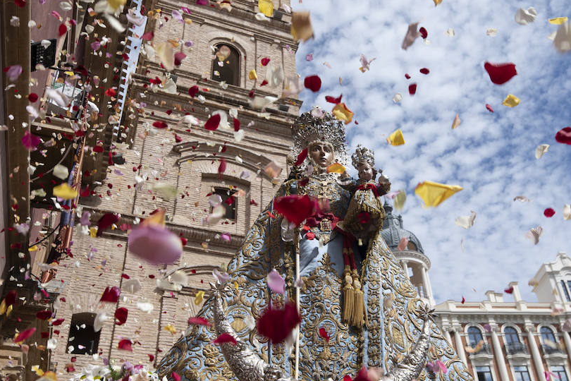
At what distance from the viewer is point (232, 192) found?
14451 millimetres

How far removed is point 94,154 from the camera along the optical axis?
384 inches

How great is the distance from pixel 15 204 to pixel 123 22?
342cm

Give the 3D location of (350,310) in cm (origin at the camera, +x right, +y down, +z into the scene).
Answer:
(60, 110, 520)

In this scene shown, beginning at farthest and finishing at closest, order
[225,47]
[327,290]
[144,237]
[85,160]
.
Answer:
[225,47] > [85,160] > [327,290] > [144,237]

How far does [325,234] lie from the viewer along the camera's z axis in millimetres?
5830

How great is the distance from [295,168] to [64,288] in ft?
24.4

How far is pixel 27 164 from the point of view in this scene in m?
6.09

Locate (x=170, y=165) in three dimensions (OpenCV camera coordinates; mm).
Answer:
(-2748, -585, 13774)

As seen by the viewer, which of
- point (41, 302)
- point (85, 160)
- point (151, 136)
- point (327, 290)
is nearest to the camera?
point (327, 290)

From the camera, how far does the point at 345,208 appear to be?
6.00m

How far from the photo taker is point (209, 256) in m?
13.0

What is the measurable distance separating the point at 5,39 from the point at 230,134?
974cm

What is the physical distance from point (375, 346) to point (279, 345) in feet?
2.92

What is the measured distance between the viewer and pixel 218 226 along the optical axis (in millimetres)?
13572

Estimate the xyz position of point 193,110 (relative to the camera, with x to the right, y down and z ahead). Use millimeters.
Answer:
(-2347, -2032, 14809)

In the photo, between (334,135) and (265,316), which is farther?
(334,135)

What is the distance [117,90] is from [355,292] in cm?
724

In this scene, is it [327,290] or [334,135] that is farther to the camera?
[334,135]

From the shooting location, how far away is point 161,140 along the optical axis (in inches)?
552

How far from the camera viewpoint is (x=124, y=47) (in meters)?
10.2

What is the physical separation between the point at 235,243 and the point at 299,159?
24.5ft

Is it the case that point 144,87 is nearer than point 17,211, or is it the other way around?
point 17,211
